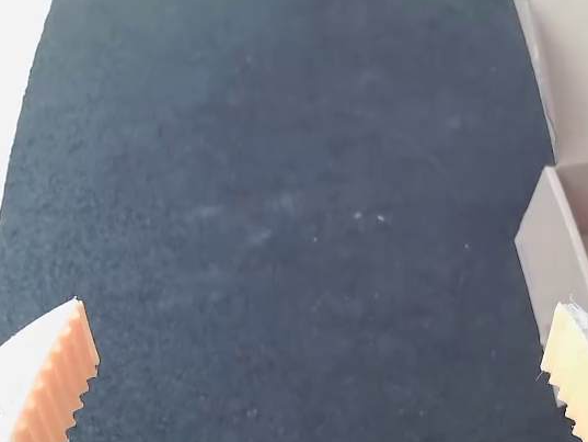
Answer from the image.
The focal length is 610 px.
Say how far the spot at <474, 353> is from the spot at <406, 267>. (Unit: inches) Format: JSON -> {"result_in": 3.0}
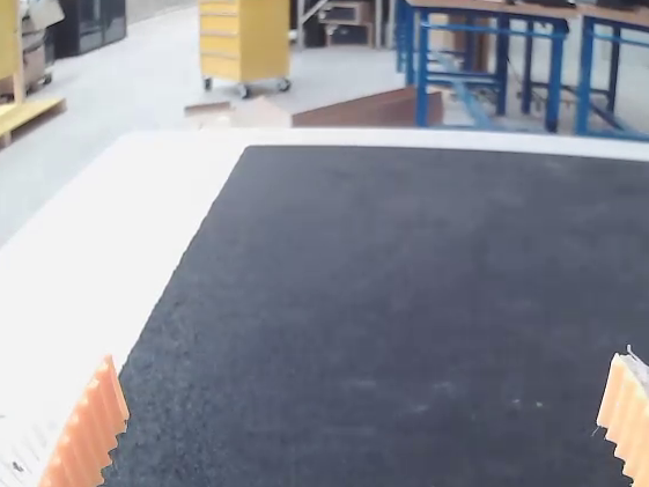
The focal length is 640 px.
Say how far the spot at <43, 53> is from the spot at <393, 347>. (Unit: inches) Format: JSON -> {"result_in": 258.0}
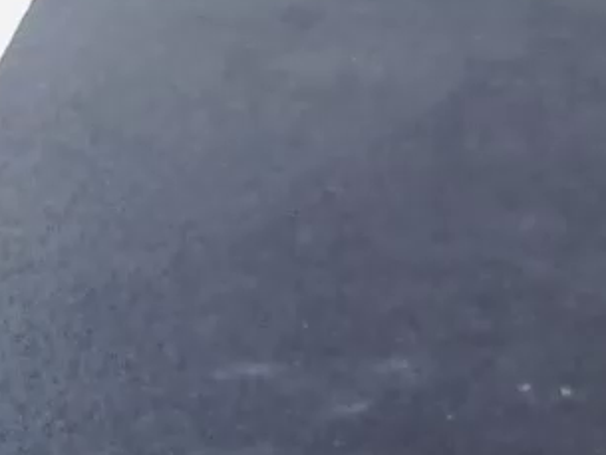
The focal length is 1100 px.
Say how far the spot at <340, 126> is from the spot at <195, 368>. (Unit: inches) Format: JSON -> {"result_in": 9.6}
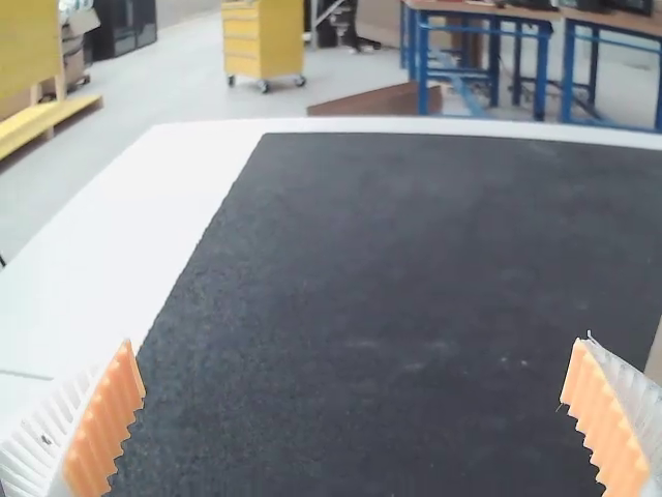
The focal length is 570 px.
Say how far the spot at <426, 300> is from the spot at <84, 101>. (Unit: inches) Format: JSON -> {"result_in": 196.3}
